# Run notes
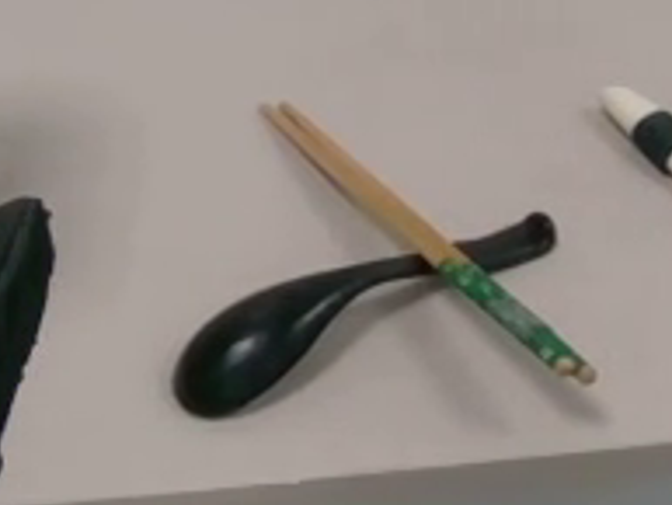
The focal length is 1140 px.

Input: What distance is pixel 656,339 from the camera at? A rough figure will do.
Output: I'd say 42 cm.
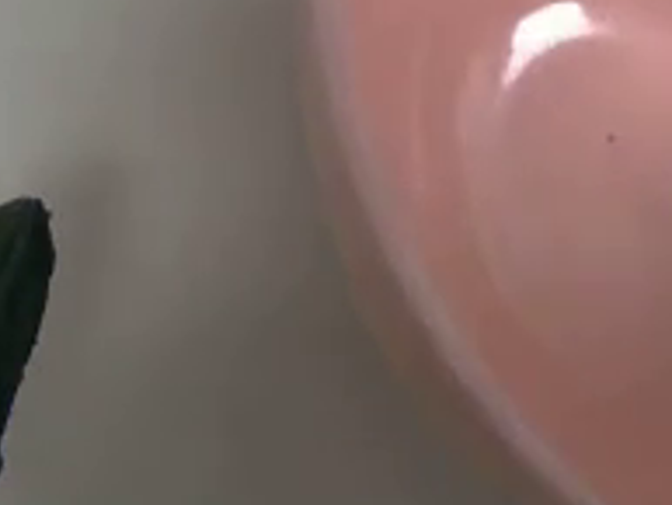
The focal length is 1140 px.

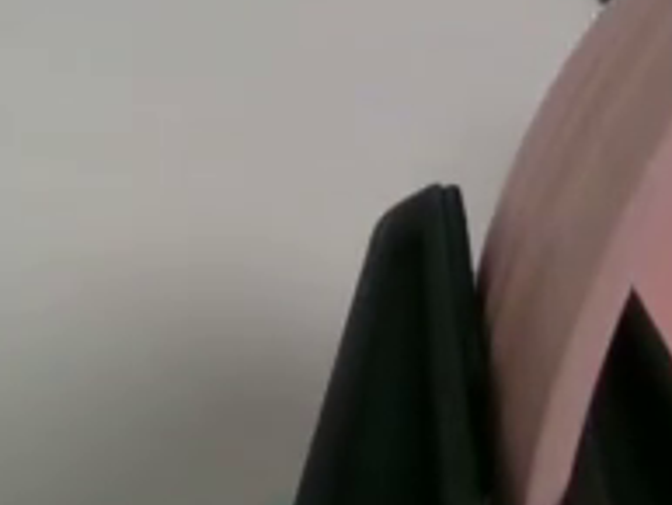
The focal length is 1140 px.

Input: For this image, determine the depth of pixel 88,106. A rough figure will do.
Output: About 43 cm from the camera.
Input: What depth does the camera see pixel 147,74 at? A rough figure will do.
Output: That's 46 cm.
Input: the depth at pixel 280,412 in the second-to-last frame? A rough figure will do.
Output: The depth is 19 cm.
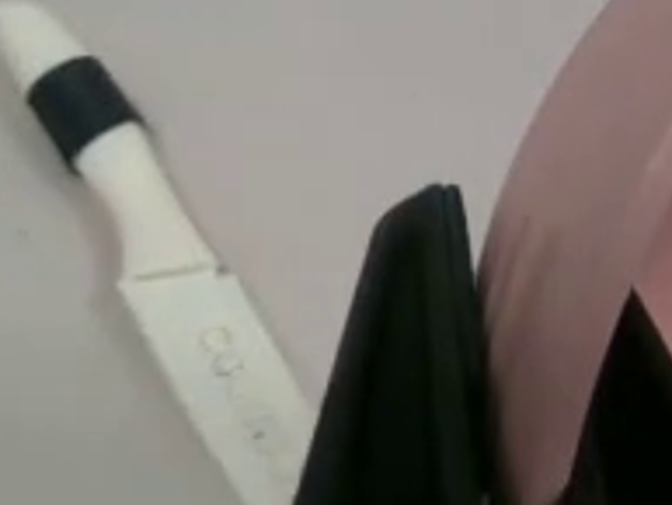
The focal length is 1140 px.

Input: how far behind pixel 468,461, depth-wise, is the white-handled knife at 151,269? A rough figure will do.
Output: Around 21 cm deeper.
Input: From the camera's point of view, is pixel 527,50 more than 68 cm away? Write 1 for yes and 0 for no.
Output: 0
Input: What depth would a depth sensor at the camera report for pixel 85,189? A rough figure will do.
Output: 31 cm, roughly.
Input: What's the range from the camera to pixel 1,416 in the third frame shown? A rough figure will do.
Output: Around 34 cm.
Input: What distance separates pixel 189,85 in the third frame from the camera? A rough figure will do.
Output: It's 47 cm away.
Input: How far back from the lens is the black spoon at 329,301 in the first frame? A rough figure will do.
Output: 41 cm or so.
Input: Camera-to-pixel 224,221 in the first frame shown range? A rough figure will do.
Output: That's 49 cm.
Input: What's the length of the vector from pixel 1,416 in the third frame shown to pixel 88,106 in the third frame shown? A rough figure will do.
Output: Approximately 14 cm.
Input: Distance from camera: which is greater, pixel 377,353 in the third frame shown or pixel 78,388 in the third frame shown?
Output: Pixel 78,388 in the third frame shown is the more distant one.
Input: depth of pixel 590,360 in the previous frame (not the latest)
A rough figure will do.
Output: Maybe 8 cm.
